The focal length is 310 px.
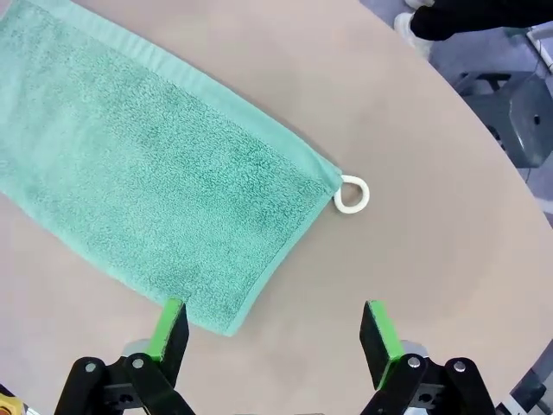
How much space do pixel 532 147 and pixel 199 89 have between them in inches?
39.70

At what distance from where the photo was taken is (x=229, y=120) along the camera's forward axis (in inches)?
8.53

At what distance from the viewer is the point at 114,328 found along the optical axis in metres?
0.25

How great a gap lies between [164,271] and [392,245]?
18.9 centimetres

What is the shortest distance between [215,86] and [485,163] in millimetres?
243

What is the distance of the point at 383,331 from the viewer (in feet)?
0.34

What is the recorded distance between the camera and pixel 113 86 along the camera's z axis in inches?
7.94

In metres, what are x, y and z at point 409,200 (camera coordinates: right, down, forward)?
(0.109, -0.011, 0.243)

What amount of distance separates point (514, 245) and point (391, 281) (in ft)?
0.51

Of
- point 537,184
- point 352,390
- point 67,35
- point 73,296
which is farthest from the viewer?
point 537,184

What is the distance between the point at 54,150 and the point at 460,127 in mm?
343

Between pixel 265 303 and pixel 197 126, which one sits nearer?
pixel 197 126

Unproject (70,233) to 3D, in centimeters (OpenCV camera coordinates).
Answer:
(-17.5, 1.7, 22.4)

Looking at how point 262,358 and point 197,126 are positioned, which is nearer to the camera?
point 197,126

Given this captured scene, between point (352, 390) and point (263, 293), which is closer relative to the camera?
point (263, 293)

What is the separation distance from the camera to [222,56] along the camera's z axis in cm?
20.5

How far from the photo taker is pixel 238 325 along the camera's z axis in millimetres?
255

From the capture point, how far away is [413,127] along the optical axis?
229 millimetres

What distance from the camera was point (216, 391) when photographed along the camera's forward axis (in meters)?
0.27

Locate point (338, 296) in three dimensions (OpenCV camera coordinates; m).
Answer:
(0.052, 0.071, 0.257)

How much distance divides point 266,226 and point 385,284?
11.8 cm

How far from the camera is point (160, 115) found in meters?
0.21

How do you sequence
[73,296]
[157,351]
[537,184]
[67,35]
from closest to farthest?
1. [157,351]
2. [67,35]
3. [73,296]
4. [537,184]
